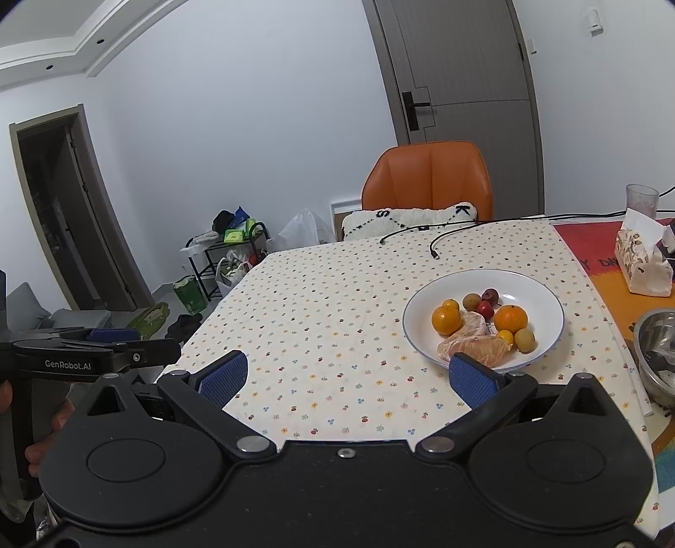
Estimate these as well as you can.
Let me know whether the point at (x=148, y=217) is farther from the camera than 5.4 m.

No

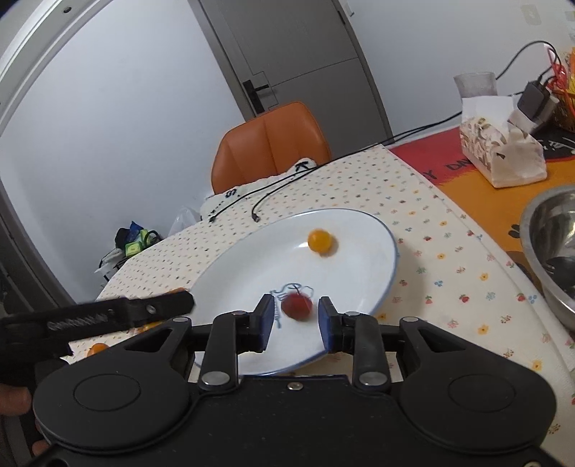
Let me know whether the point at (x=437, y=175) is farther from the camera than 0.2 m.

Yes

